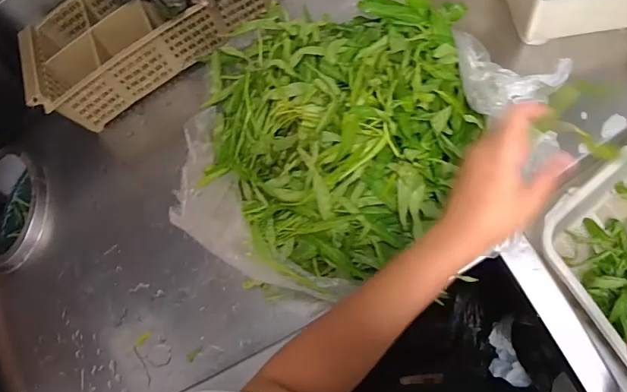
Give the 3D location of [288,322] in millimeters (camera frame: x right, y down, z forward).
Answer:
(-34, 155, 565)

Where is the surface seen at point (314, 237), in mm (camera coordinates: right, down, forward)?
(0, 43, 488)

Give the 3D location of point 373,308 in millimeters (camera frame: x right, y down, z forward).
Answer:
(48, 94, 382)

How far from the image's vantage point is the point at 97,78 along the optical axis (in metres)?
0.603

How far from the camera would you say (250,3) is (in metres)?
0.644

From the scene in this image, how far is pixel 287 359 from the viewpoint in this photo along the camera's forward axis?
0.384 meters

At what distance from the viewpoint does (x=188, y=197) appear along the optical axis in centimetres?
57.4

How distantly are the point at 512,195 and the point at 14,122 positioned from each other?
0.839m

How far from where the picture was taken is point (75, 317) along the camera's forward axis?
619 millimetres

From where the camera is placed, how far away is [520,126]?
1.107 ft

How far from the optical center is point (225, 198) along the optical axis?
0.551m

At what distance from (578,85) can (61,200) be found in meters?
0.830

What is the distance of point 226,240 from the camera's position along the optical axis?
0.534 m

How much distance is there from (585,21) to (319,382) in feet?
2.081

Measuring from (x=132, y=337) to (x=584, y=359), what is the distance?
583 millimetres

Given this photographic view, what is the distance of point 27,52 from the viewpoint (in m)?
0.591
